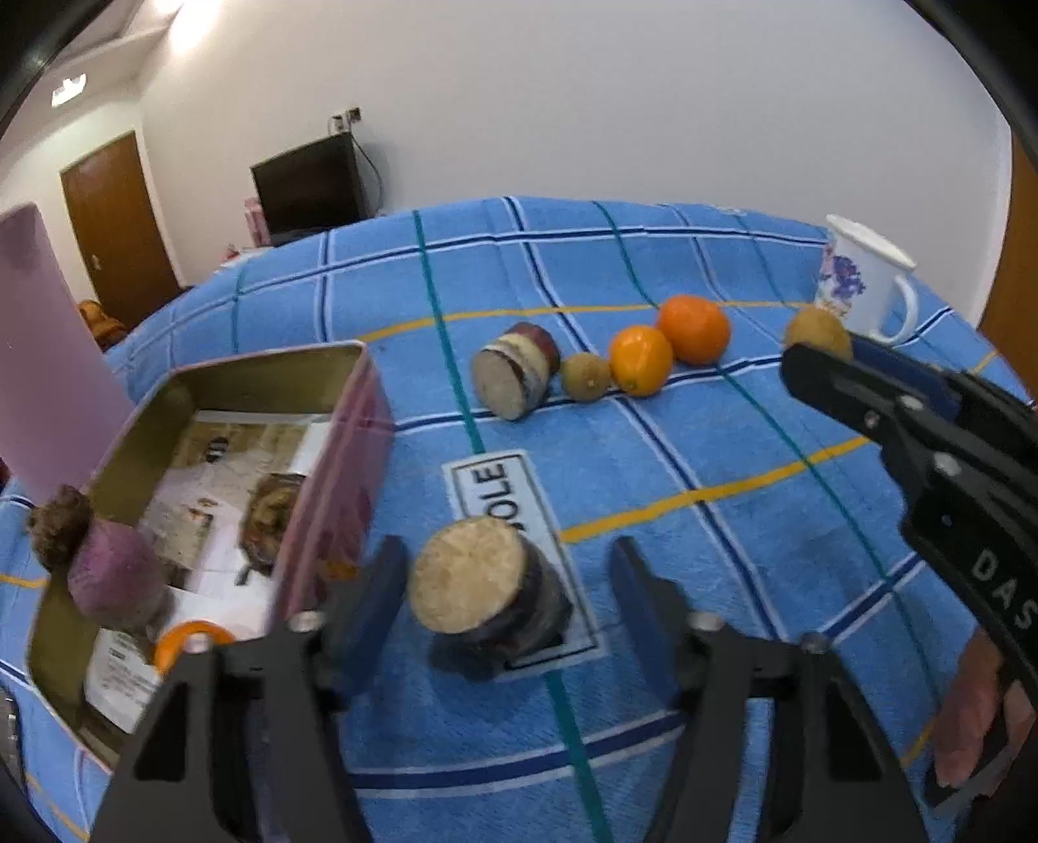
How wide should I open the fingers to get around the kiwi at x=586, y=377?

2.6 centimetres

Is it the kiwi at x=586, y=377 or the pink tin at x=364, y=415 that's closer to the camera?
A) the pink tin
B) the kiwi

A) the pink tin

